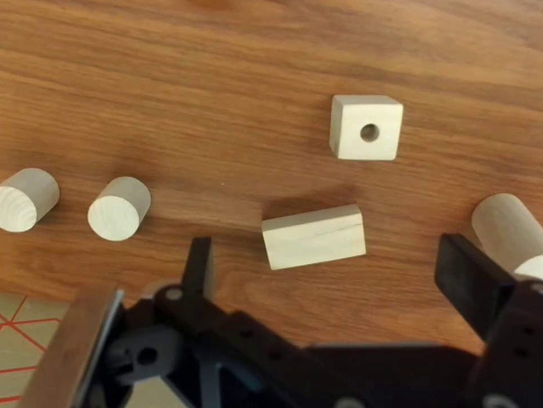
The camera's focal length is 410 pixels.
(1) Report the depth value at the tall cylinder near <512, 238>. Give it in inches. A rough figure will do. Say it as you would aloud.
Solution: Nine inches.
(2) the camera and the surface at <56, 319> more than 5 inches apart? (yes/no)
Solution: Yes.
(3) What distance separates the surface at <341, 364> from the camera (inches)? A rough figure will do. Say it as you would aloud.
Solution: Four inches.
(4) Need depth of the surface at <391, 315> from the camera. Give it in inches. A rough figure will do. Say it as you would aloud.
Solution: Twelve inches.
(5) quick check: the surface at <368, 47> or the surface at <511, 285> closer to cam?
Solution: The surface at <511, 285>.
(6) I'd like the distance from the camera to the surface at <416, 198>. Give it in inches. A rough figure will do. Say it as you would aloud.
Solution: Eleven inches.
(7) Depth to the surface at <21, 161>, please. Give it in inches. A rough figure will do. Say it as you would aloud.
Solution: Ten inches.
